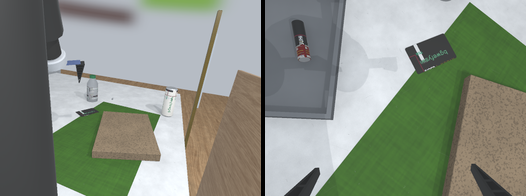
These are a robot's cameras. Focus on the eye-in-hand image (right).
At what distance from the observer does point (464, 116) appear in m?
0.301

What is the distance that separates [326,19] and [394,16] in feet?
0.398

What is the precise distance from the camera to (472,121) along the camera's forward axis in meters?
0.301

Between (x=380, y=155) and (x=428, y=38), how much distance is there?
0.744ft

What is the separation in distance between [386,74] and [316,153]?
166mm

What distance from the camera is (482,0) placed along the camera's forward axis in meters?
0.387

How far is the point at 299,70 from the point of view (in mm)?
305

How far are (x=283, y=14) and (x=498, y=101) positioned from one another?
394 mm

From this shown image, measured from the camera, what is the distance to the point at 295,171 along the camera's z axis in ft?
0.909

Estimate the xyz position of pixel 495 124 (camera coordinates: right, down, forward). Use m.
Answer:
(0.168, 0.044, 0.305)

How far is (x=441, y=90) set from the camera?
1.088 ft

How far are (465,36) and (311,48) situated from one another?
0.928 feet

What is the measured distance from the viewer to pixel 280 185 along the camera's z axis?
27.1 centimetres

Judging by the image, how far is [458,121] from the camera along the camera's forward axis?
31.4 cm

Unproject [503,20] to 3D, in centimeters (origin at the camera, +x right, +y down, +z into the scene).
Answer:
(22.8, -16.1, 38.3)

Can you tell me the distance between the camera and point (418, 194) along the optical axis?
0.953ft

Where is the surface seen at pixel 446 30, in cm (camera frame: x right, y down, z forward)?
(9.9, -13.1, 36.0)
